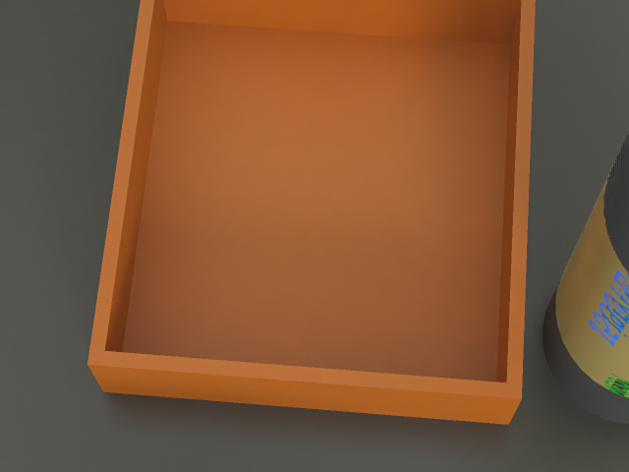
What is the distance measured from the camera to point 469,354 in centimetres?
62.0

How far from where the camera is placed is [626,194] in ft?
1.48

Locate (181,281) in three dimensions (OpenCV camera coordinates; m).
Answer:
(-0.059, 0.020, 0.633)

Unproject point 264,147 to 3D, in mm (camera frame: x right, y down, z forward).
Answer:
(-23, -41, 656)

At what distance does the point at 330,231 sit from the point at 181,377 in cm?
10.3

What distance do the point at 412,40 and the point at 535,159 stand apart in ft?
0.27

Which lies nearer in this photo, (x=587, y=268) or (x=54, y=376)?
(x=587, y=268)

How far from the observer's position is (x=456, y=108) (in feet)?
2.17

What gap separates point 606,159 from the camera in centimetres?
65.5

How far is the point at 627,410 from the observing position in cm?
59.2

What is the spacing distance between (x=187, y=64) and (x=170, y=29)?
0.066 feet

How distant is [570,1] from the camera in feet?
2.25

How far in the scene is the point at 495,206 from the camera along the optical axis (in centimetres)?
64.4

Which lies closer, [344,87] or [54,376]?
[54,376]

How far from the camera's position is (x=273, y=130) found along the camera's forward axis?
659 millimetres

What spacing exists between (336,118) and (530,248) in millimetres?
107

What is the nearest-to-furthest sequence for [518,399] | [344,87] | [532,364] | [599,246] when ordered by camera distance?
[599,246], [518,399], [532,364], [344,87]

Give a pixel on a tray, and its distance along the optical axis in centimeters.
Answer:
(322, 206), 64.5 centimeters
